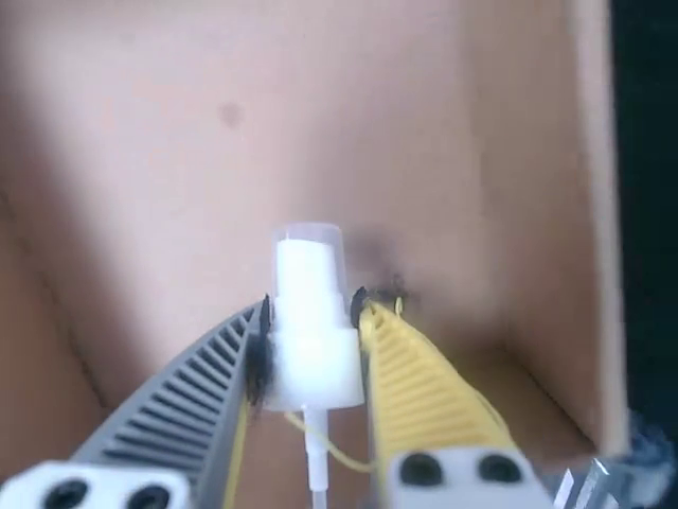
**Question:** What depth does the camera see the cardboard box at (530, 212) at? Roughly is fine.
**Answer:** Seen from the camera, the cardboard box at (530, 212) lies at a depth of 13 centimeters.

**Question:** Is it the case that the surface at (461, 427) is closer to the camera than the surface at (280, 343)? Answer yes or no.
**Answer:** Yes.

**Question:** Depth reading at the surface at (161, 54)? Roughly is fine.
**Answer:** The z-distance from the camera to the surface at (161, 54) is 14 centimeters.

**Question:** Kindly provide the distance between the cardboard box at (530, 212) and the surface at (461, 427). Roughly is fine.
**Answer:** Taking depth into account, the cardboard box at (530, 212) and the surface at (461, 427) are 7 centimeters apart.

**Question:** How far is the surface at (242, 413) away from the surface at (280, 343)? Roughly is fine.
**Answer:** The surface at (242, 413) and the surface at (280, 343) are 2 centimeters apart.

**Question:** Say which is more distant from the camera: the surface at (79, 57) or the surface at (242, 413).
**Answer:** Between the surface at (79, 57) and the surface at (242, 413), the object deeper in the scene is the surface at (79, 57).

